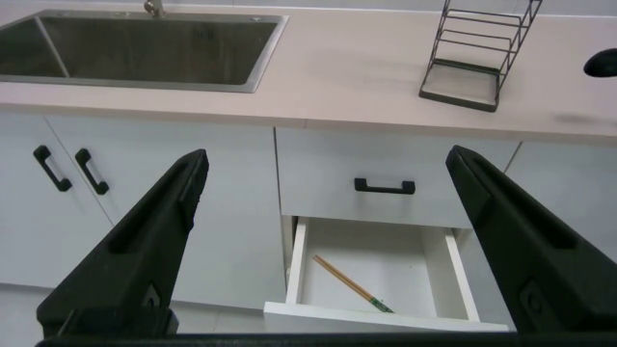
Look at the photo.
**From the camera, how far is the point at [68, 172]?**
575 millimetres

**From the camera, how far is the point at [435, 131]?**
449 millimetres

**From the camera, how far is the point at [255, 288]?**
785 millimetres

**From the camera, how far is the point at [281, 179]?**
545 millimetres

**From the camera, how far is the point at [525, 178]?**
512 millimetres

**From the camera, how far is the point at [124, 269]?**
74 millimetres

